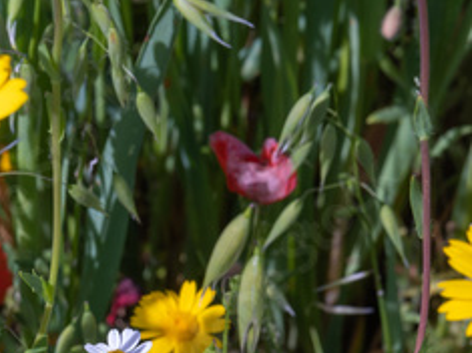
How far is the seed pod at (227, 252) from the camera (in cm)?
63.3
